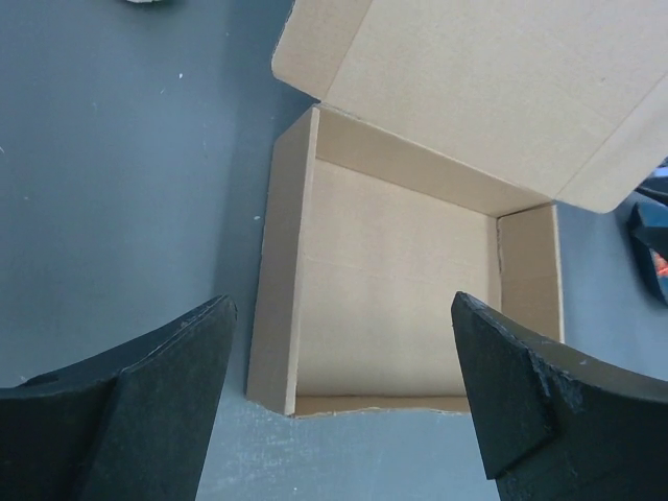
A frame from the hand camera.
Prompt: Which is nearest the camera out of the spot at (171, 31) and the tray at pixel (397, 303)?
Response: the spot at (171, 31)

Prompt: Depth order question: does the spot at (76, 82) come after the spot at (390, 384) going away from the camera? Write 1 for yes and 0 for no.
Response: 0

Prompt: Looking at this photo, what's the depth of the spot at (122, 414)?
Response: 0.075 m

Prompt: I want to know how far the spot at (550, 370) is from the camera.
Response: 0.079 m

Prompt: Which is further off, the spot at (539, 222) or the spot at (134, 126)?
Response: the spot at (539, 222)

